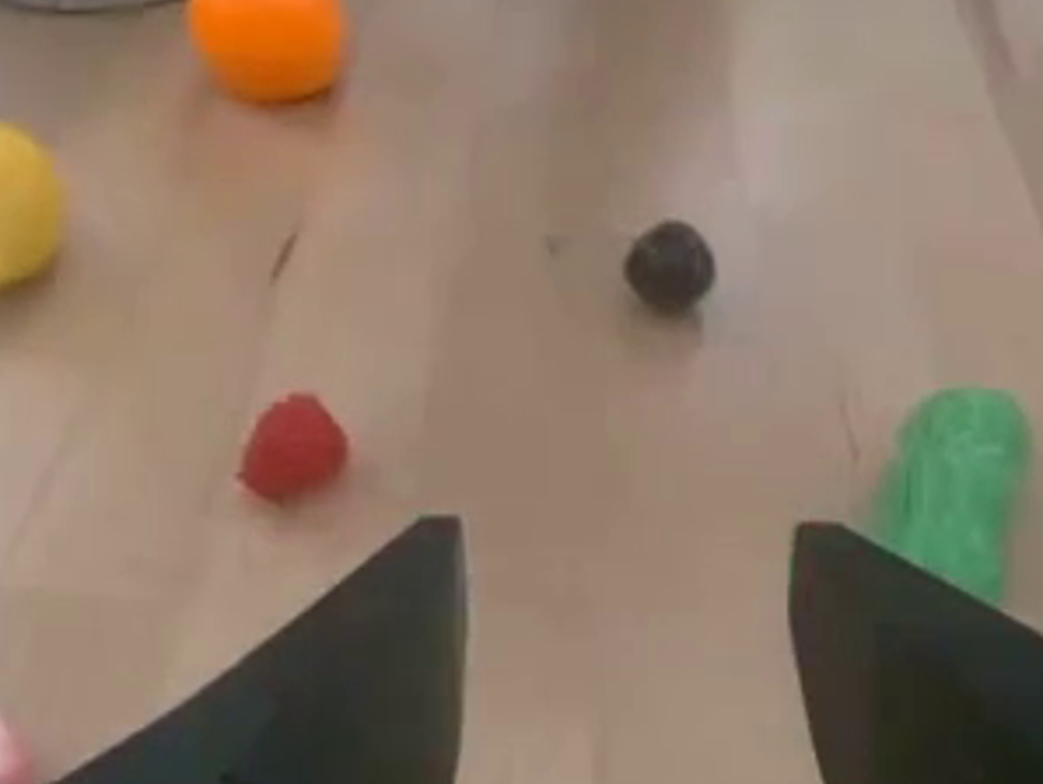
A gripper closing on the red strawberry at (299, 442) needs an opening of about 27 millimetres.
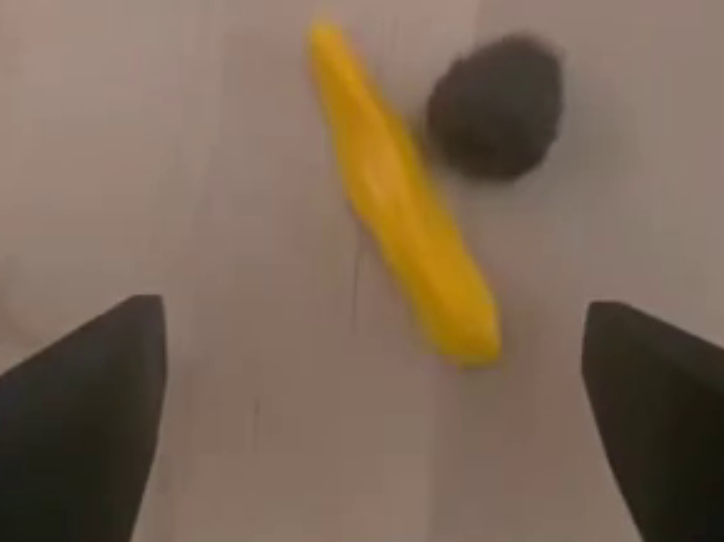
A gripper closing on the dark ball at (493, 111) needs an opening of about 23 millimetres.
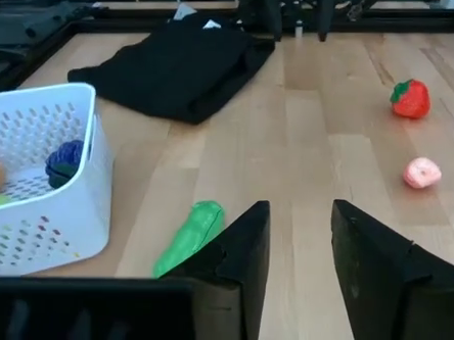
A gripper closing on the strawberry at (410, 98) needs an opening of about 44 millimetres.
